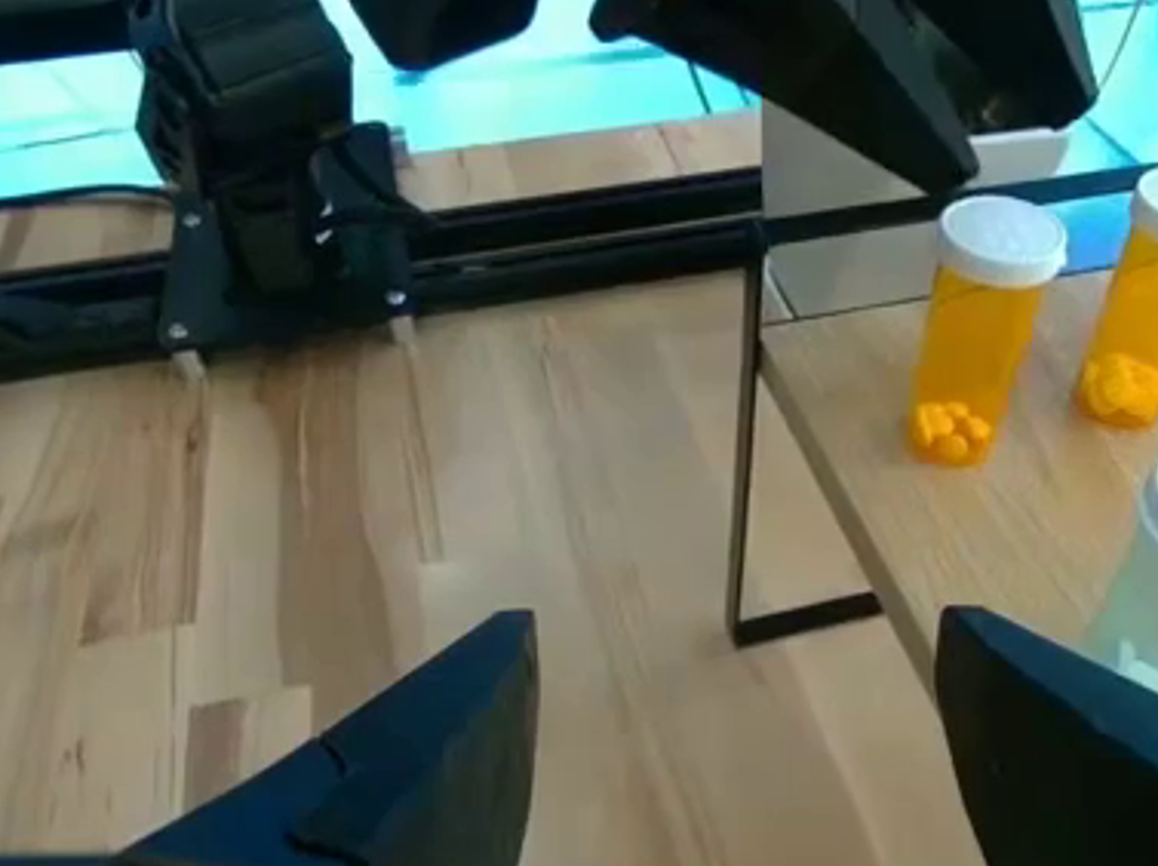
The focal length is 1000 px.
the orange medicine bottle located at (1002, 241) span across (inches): 0.9
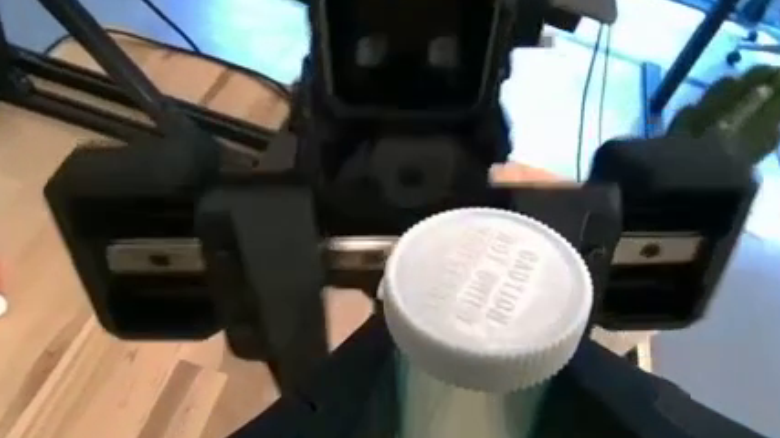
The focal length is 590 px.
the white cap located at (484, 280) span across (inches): 1.0
